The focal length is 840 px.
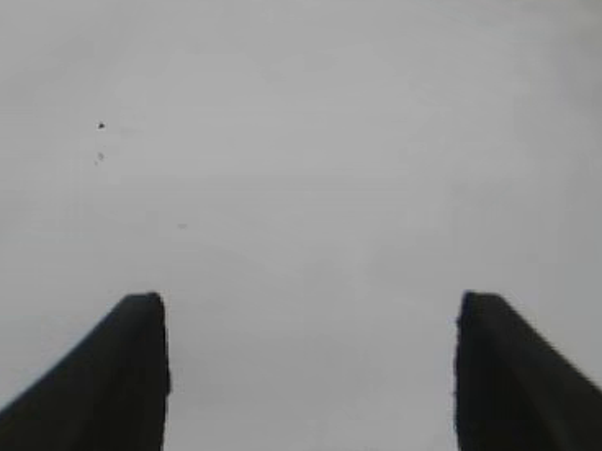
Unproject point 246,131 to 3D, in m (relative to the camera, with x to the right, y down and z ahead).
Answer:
(-0.028, -0.048, 0.427)

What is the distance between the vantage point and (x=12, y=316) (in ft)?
1.24

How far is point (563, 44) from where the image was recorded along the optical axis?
447 millimetres

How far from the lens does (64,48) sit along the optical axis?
18.31 inches

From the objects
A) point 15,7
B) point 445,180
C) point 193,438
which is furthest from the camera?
point 15,7

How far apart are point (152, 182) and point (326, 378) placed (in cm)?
13.2

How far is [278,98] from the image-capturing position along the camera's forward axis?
0.44m

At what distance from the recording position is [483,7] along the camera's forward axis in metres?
0.47

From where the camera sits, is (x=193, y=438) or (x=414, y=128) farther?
(x=414, y=128)

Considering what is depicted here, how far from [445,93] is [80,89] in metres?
0.19

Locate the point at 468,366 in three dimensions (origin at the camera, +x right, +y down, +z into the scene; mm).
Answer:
(23, 19, 116)

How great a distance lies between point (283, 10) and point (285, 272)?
171mm

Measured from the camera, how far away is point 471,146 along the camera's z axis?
41.3 cm

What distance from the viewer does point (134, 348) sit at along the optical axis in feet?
0.34

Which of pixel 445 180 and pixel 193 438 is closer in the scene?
pixel 193 438

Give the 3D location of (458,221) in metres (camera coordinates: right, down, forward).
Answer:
(0.073, -0.002, 0.389)

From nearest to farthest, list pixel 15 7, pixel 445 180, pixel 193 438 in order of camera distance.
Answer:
pixel 193 438, pixel 445 180, pixel 15 7

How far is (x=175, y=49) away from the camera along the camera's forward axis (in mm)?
461

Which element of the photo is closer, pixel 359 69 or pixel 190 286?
pixel 190 286

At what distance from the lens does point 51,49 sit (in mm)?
465

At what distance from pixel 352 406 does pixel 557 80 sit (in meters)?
0.20

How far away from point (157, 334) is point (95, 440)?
0.085 ft

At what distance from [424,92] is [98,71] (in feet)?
0.58
